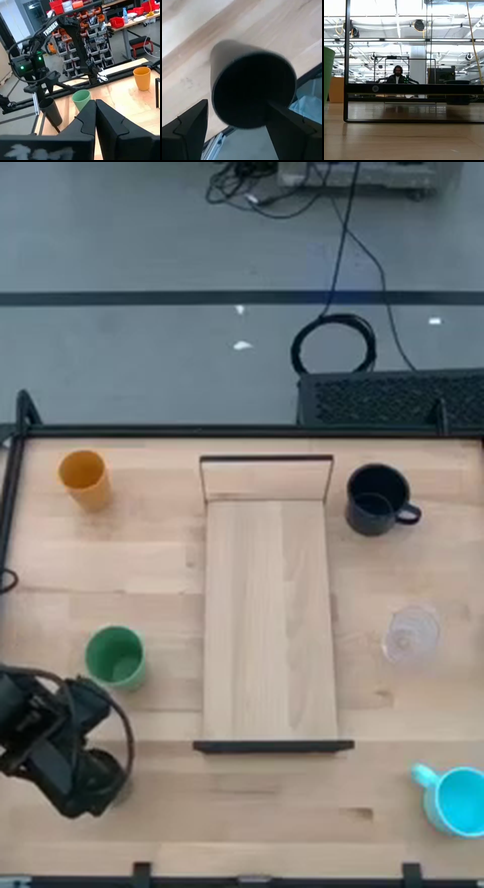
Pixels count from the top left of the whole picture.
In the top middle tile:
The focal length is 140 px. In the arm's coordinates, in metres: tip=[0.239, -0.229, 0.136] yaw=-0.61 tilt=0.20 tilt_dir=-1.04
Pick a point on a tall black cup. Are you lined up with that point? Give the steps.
Tall black cup: at (251, 86)
Going straight down, the gripper lands at: (213, 57)
Offset right in the image ≈ 0.039 m
Offset up in the image ≈ -0.021 m
Image right, in the arm's axes = (cos(yaw), sin(yaw)) = (cos(-0.61), sin(-0.61)) = (0.820, -0.573)
Image up, in the arm's axes = (-sin(yaw), cos(yaw)) = (0.573, 0.820)
Move = offset right × image right + offset up × image up = 0.039 × (0.820, -0.573) + (-0.021) × (0.573, 0.820) = (0.020, -0.040) m
New position = tip + move = (0.239, -0.229) + (0.020, -0.040) = (0.259, -0.269) m
Distance to move = √(0.020² + (-0.040)²) = 0.045 m
Lined up (within 0.02 m)? 0.045 ≥ 0.02, so no
